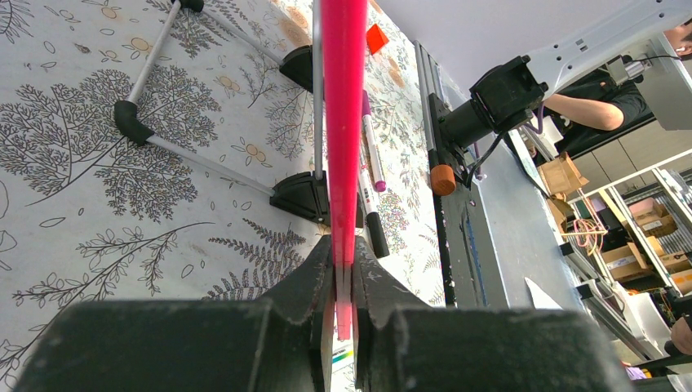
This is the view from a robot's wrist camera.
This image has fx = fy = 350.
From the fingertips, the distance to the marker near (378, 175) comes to 21 centimetres.
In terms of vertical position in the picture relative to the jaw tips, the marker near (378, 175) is further up.
